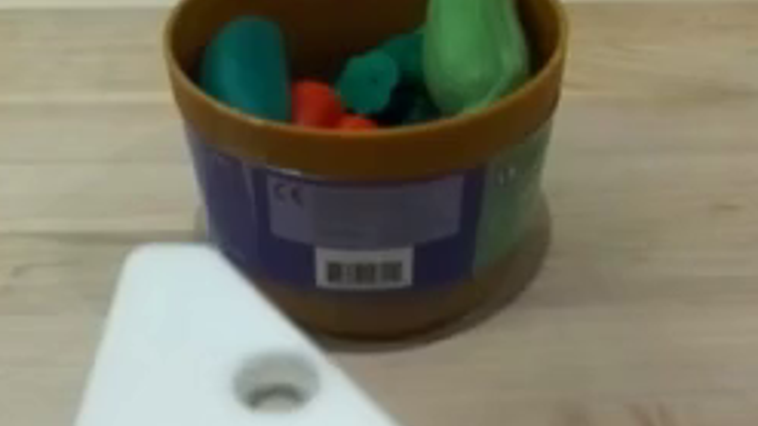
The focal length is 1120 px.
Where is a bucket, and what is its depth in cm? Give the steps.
Location: (382, 225)
Opposite edges: (188, 137), (547, 137)
Span in the image = 547 - 188 = 359 px
Actual span ≈ 12.3 cm
Depth = focal length · actual span / span in the image = 1120 · 12.3 / 359 = 38.4 cm
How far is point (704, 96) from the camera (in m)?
0.532
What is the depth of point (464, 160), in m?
0.364
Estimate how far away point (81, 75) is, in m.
0.554
